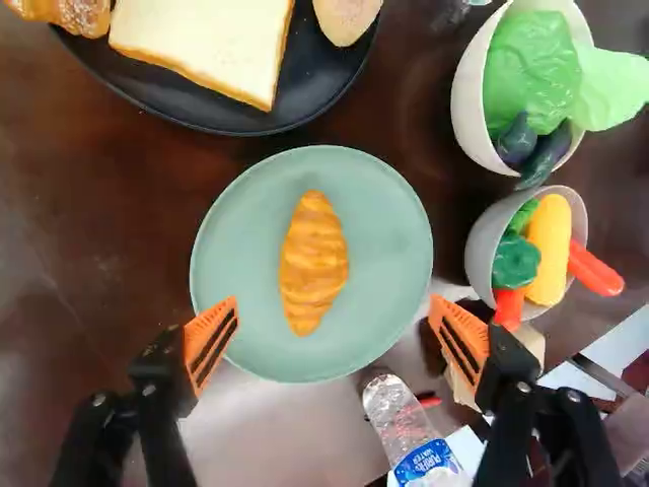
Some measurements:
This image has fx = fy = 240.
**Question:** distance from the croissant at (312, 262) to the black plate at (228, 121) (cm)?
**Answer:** About 13.7cm.

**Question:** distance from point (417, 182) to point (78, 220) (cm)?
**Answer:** About 32.4cm.

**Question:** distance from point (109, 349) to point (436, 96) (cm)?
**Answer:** About 41.8cm.

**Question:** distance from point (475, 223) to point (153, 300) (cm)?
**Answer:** About 36.6cm.

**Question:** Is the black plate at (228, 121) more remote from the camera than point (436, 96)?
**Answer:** No.

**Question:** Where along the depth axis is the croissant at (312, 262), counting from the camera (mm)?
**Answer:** About 217mm.

